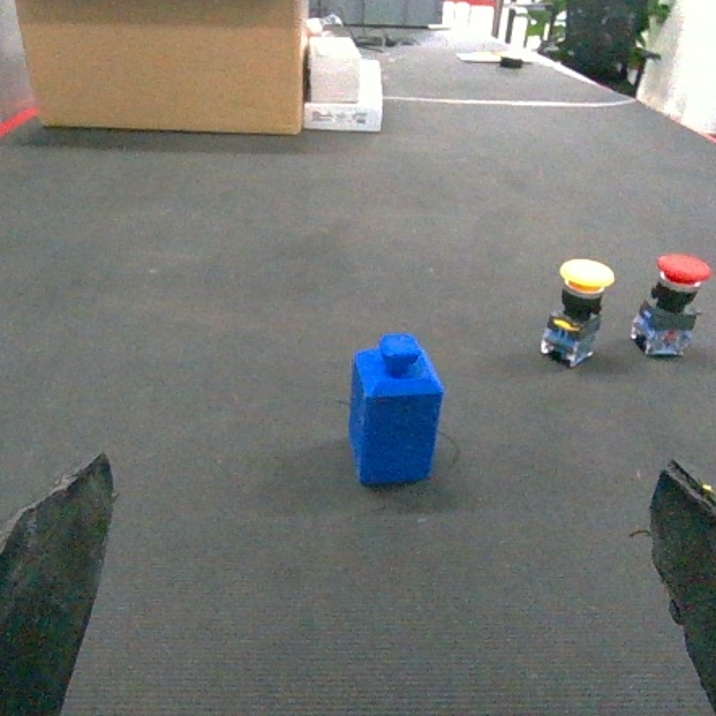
1. In 3D, how far are the fingertips from the blue bin located at (396, 384)? Report lengths in inches. Leave out the unit.
11.1
